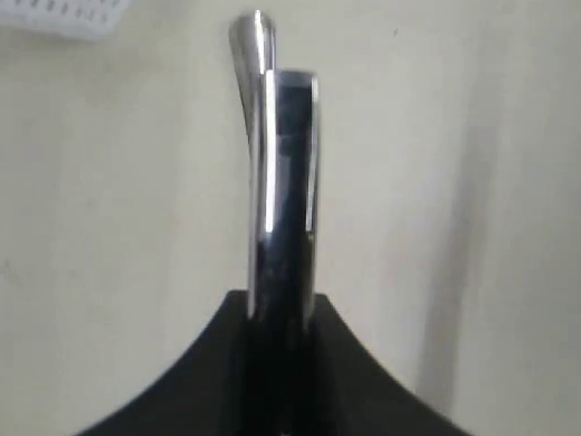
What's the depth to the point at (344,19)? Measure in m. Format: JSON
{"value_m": 0.211}

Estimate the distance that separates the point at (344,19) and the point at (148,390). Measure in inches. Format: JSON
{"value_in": 6.8}

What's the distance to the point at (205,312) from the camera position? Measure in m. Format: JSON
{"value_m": 0.234}

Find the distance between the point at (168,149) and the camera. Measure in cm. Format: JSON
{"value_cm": 23.9}

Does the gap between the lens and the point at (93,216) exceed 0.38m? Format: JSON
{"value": false}

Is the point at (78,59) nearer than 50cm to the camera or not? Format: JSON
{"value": true}

